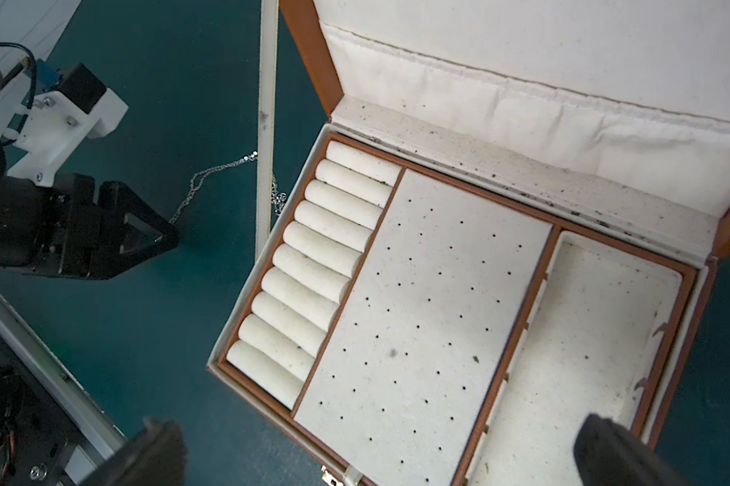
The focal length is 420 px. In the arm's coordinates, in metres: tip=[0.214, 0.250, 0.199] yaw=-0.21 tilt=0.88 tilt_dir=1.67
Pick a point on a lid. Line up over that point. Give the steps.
Lid: at (625, 43)
Spot straight below the gripper: (466, 412)
Offset right in the picture ≈ 0.081 m
Offset up in the picture ≈ 0.130 m
Picture right, in the arm's axes = (cos(yaw), sin(yaw)) = (cos(-0.21), sin(-0.21)) = (0.978, -0.208)
Picture up, in the arm's axes = (-sin(yaw), cos(yaw)) = (0.208, 0.978)
Move = offset right × picture right + offset up × picture up = 0.081 × (0.978, -0.208) + 0.130 × (0.208, 0.978) = (0.106, 0.110) m
New position = tip + move = (0.214, 0.250) + (0.106, 0.110) = (0.320, 0.360) m
Length of the move = √(0.106² + 0.110²) = 0.153 m
Already lined up (within 0.02 m)? 0.153 ≥ 0.02, so no
